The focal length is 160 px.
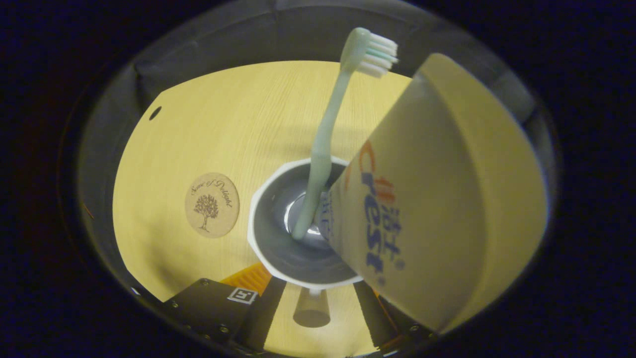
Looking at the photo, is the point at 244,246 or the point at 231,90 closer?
the point at 244,246

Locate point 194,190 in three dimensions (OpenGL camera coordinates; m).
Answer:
(-0.168, -0.010, -0.167)

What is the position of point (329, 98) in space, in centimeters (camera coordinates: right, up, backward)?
(1.6, 14.6, -20.9)

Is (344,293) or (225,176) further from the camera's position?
(225,176)

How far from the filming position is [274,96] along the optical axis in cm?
20.9

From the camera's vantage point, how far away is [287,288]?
0.479 ft

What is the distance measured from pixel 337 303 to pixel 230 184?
0.680ft

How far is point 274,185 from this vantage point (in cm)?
8.3

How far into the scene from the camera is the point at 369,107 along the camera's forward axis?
20.5cm

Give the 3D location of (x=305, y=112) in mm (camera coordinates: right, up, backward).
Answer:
(-18, 112, -201)

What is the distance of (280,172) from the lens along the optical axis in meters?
0.077

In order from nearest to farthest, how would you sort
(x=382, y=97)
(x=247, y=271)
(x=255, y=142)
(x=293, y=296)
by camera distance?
(x=247, y=271) < (x=293, y=296) < (x=255, y=142) < (x=382, y=97)

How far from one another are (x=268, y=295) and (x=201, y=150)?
22.5 cm

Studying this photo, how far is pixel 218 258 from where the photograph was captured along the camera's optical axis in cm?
15.1

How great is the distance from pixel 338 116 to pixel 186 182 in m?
0.243

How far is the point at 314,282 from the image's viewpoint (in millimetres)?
66

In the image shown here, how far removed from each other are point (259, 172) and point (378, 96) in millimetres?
225

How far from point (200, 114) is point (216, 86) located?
0.318ft

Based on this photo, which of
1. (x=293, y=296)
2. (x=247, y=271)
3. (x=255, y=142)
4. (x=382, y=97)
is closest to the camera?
(x=247, y=271)

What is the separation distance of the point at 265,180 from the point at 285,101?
0.139m

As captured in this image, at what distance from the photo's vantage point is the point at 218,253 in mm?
153

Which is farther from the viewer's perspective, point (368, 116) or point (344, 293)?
point (368, 116)

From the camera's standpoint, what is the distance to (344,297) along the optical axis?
142mm
